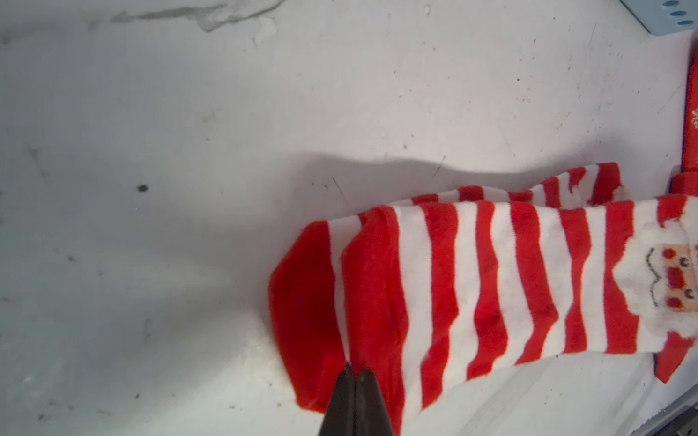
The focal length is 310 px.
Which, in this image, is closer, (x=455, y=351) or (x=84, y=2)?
(x=84, y=2)

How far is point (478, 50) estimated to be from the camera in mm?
156

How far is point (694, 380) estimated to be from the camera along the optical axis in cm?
39.0

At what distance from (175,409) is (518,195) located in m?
0.185

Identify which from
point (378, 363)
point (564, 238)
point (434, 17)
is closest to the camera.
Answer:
point (378, 363)

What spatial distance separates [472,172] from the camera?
0.535ft

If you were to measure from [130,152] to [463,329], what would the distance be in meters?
0.152

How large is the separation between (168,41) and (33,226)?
63 millimetres

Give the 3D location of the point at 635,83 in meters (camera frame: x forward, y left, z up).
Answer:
(0.233, -0.222, 0.098)

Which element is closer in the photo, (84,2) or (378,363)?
(84,2)

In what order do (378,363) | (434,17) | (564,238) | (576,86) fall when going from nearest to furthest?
(378,363) → (434,17) → (564,238) → (576,86)

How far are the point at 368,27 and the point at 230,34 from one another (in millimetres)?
55

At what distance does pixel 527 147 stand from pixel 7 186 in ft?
0.722

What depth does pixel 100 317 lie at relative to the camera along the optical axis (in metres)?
0.100

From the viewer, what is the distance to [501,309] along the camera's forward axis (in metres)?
0.164

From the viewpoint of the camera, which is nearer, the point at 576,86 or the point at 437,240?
the point at 437,240

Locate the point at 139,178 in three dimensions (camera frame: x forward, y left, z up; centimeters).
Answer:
(10.0, 6.5, 1.2)

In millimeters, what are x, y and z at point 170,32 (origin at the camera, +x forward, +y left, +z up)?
(98, 55, 54)

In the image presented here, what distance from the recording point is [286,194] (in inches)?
4.77

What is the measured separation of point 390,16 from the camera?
0.430 feet

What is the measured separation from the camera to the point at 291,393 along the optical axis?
13.3 cm

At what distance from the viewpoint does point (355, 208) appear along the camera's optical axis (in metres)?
0.135

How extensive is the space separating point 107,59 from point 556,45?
222mm
